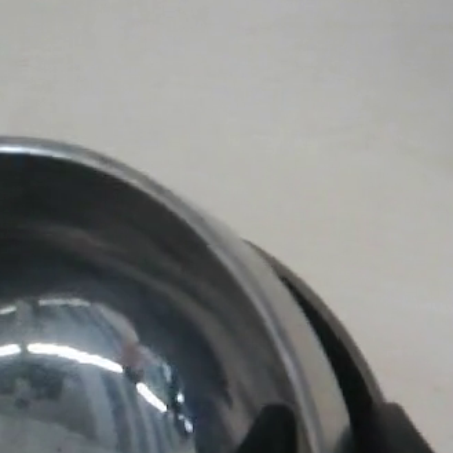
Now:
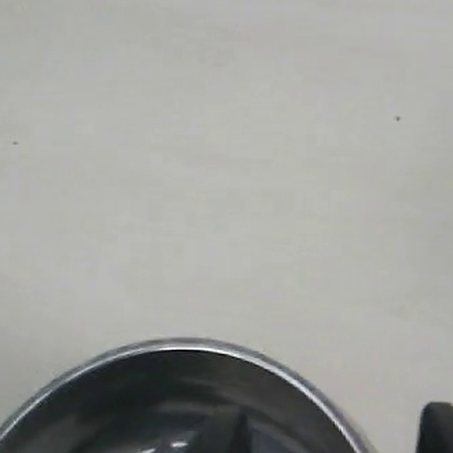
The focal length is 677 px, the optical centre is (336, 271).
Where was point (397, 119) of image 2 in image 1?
out of view
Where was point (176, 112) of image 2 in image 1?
out of view
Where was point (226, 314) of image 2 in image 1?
[145, 158]
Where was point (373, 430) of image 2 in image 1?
[334, 287]
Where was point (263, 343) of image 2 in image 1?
[193, 191]
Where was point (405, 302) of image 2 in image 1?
[369, 128]
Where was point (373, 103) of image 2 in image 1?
out of view
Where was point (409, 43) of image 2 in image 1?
out of view
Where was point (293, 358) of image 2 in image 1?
[232, 207]
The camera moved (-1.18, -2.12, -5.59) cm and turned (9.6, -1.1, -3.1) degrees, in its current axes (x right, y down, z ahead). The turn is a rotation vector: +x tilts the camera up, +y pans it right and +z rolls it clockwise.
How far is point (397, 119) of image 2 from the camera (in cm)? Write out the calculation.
Same point in image 1: out of view, so can't triangulate
Estimated depth ≈ 32.6 cm
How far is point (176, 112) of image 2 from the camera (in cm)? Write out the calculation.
Same point in image 1: out of view, so can't triangulate
Estimated depth ≈ 35.1 cm
